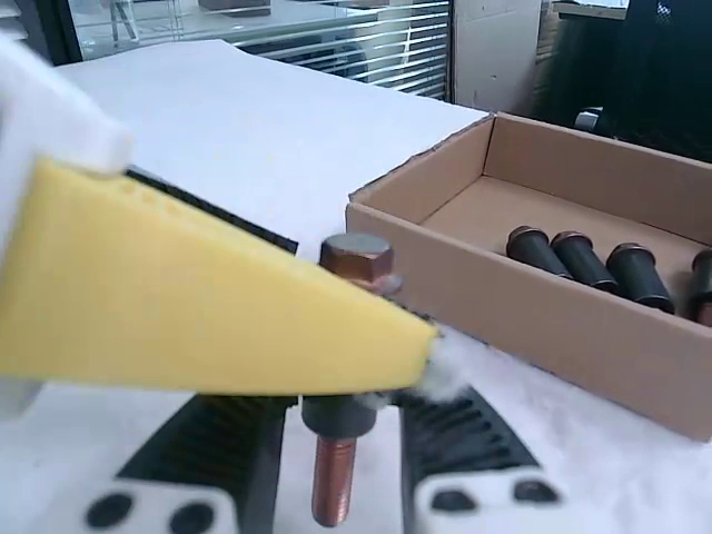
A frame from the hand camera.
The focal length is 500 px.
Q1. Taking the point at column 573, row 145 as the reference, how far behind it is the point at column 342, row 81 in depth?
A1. 0.236 m.

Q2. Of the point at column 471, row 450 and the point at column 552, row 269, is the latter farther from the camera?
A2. Yes.

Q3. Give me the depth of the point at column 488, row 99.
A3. 1.311 m.

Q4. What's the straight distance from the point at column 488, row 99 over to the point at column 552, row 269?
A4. 1.203 m.

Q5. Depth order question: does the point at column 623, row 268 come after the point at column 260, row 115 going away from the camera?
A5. No.

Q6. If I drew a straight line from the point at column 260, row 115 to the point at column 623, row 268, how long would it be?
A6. 0.322 m.

